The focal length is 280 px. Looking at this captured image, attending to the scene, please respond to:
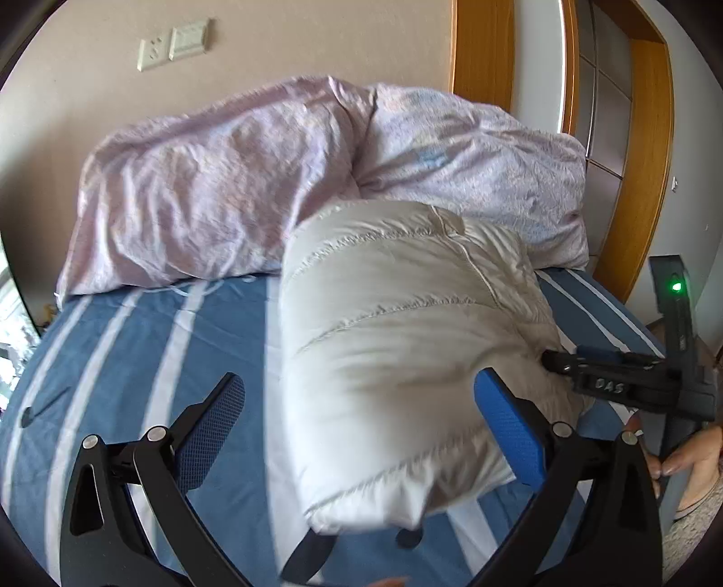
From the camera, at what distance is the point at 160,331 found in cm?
30.1

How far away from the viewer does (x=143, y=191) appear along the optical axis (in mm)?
325

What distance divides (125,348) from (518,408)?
0.410m

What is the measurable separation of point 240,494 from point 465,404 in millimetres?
183

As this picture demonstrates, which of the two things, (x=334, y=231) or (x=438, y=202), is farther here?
(x=438, y=202)

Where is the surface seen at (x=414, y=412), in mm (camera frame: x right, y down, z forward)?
(25, 54, 118)

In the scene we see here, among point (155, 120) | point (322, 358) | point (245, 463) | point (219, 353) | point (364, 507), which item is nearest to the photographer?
point (364, 507)

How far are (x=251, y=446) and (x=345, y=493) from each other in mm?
140

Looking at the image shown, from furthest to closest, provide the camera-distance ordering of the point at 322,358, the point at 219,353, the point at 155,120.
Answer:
the point at 155,120 → the point at 219,353 → the point at 322,358

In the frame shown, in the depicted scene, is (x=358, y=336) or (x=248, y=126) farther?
(x=248, y=126)

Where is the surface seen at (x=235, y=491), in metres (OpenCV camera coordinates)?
(-0.099, 0.157, 0.163)

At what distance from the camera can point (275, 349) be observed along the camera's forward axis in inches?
11.85

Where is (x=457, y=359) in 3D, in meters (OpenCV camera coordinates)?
(0.053, 0.036, 0.144)

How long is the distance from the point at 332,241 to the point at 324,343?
0.101 m

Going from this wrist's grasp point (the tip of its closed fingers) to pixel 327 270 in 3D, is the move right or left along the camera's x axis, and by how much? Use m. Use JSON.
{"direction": "left", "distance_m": 0.025}

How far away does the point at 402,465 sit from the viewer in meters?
0.100

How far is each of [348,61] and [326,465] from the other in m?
0.612

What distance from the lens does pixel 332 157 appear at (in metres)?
0.387

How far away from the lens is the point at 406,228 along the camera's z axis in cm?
23.7

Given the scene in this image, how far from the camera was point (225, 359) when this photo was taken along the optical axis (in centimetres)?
28.0

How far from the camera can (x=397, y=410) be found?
4.71 inches

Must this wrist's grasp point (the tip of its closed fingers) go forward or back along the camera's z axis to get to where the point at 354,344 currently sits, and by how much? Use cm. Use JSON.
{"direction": "forward", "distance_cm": 2.5}

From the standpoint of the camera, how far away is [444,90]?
1.516 ft

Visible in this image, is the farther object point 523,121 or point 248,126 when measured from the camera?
point 523,121

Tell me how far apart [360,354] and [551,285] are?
0.507 m

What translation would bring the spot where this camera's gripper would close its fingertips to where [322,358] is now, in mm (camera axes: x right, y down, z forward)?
(-22, 3, 26)

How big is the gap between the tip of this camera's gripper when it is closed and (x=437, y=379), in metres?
0.040
